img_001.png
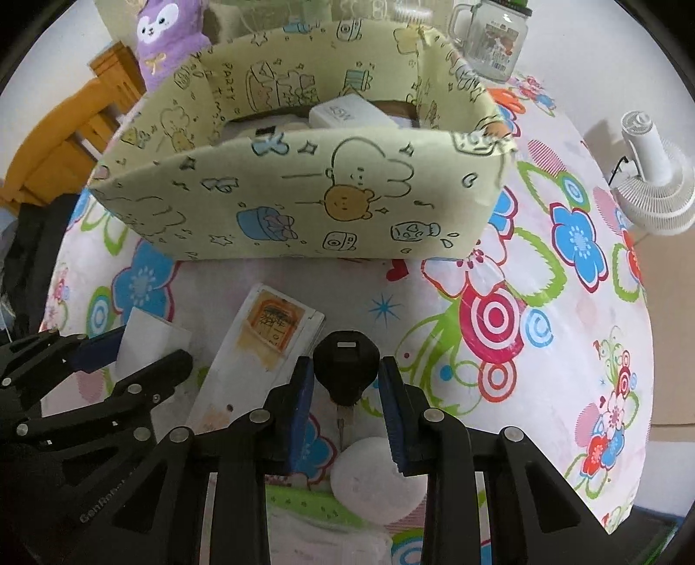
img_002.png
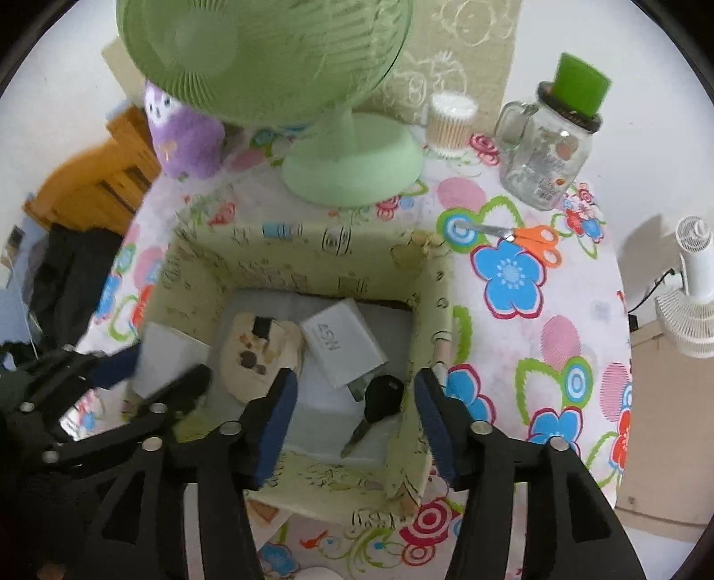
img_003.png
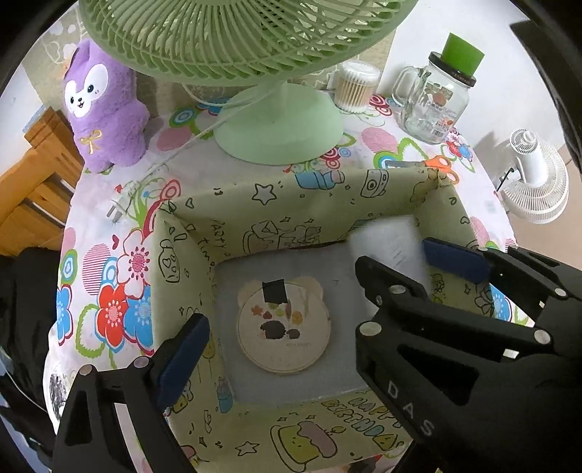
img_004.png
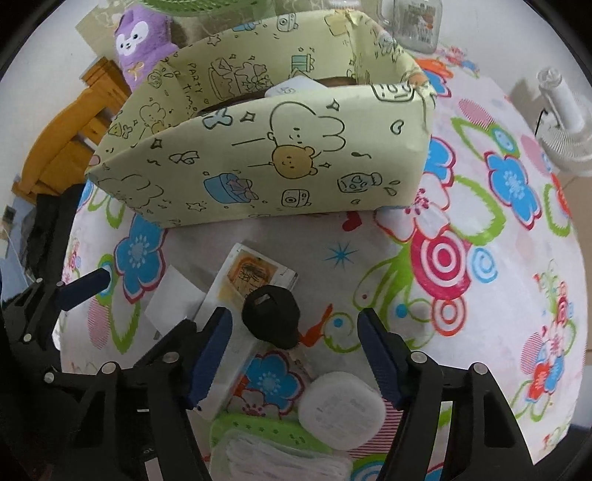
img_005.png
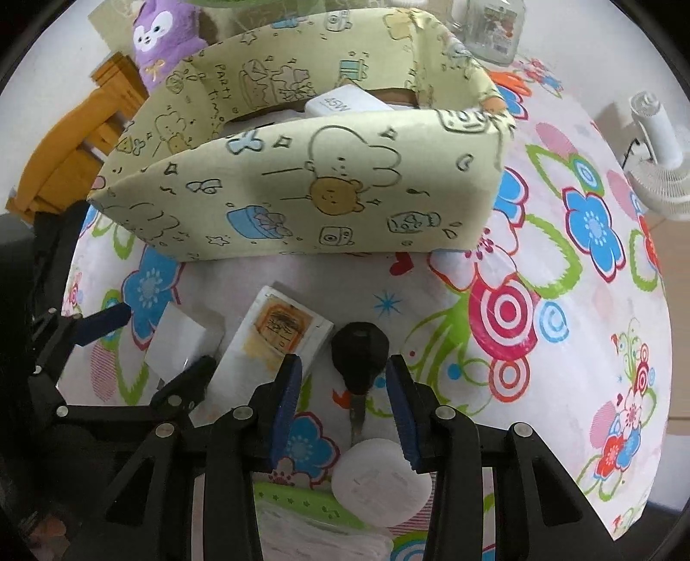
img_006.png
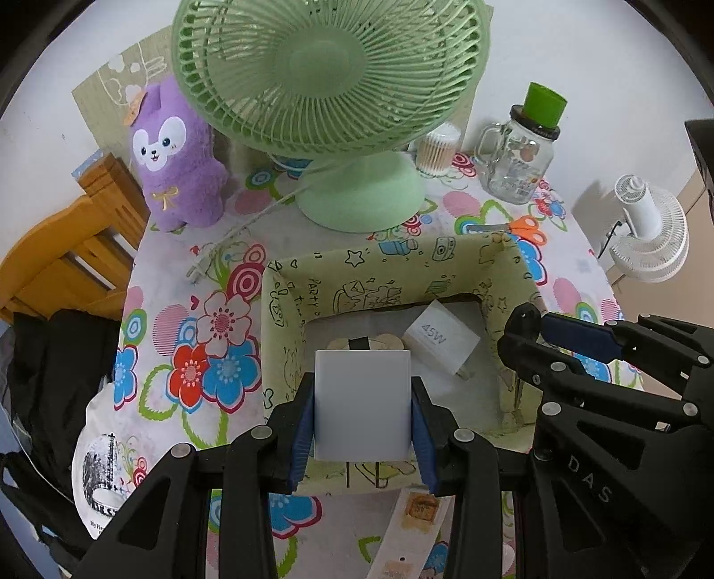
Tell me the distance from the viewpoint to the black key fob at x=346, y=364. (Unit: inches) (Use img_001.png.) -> I'd say 4.6 inches.
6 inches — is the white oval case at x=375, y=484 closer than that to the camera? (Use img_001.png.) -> Yes
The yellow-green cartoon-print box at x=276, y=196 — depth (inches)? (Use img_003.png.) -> 4.7 inches or so.
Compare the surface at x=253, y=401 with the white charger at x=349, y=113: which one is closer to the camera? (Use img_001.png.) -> Pretty sure it's the surface at x=253, y=401.
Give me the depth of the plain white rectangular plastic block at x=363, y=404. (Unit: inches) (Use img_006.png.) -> 4.0 inches.
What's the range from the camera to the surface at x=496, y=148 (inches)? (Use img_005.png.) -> About 2.5 inches.
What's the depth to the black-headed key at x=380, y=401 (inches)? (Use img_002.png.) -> It's roughly 7.9 inches from the lens.
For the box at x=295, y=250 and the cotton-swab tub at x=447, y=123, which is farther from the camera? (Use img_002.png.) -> the cotton-swab tub
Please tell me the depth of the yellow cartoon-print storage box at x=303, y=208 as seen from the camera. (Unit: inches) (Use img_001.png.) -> Its depth is about 4.2 inches.
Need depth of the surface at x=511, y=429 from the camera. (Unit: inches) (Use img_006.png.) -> About 7.2 inches.
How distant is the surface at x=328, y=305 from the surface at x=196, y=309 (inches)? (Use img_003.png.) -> Straight line: 4.2 inches.
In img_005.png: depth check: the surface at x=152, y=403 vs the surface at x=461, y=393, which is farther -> It would be the surface at x=461, y=393.
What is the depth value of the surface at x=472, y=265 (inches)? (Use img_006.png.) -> Roughly 8.3 inches from the viewpoint.
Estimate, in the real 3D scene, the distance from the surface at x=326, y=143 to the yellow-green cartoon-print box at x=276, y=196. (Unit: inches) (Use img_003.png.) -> 6.8 inches
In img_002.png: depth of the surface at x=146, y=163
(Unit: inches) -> Approximately 14.1 inches.
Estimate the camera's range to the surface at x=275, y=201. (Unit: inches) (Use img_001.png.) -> Roughly 4.0 inches from the viewpoint.
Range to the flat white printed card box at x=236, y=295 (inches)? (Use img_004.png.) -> I'd estimate 5.3 inches.
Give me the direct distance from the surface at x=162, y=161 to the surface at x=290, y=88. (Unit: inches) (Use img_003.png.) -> Estimated: 8.2 inches.
